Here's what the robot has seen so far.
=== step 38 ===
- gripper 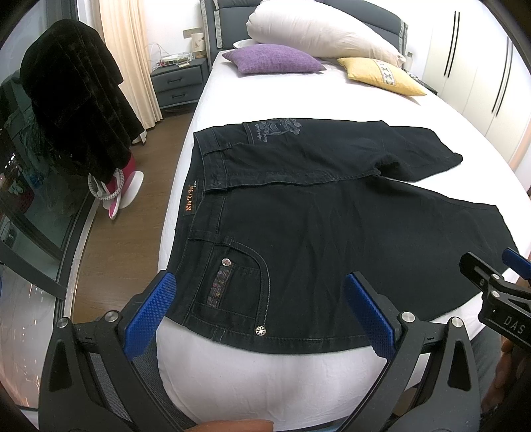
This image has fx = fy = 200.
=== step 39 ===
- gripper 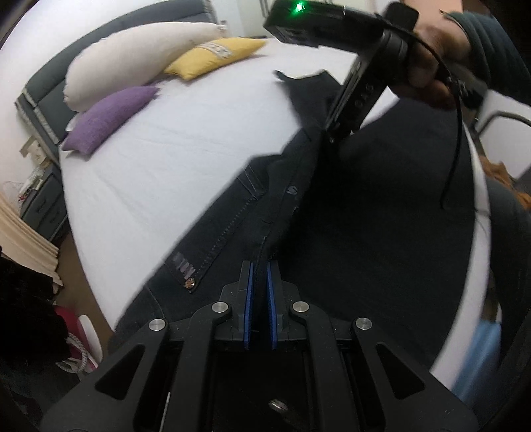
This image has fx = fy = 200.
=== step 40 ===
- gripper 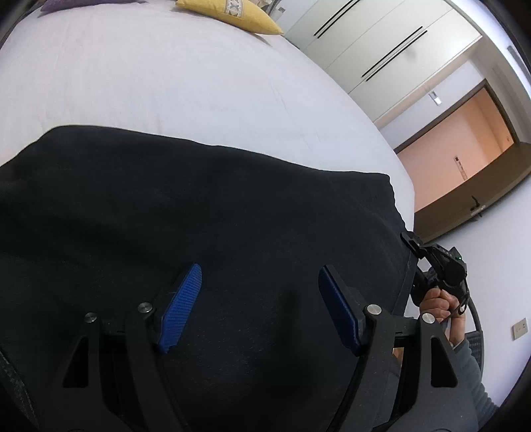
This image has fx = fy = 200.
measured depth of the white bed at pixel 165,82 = 0.187m
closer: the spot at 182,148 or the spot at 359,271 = the spot at 182,148
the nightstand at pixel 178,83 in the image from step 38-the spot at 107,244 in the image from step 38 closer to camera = the spot at 107,244 in the image from step 38
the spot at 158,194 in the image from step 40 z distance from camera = 0.127m
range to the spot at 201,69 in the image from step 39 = 0.685m
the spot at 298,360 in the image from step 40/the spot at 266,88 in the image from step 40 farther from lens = the spot at 266,88 in the image from step 40
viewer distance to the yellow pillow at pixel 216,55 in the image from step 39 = 0.687m
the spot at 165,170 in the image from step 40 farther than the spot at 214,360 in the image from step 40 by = 0.043m
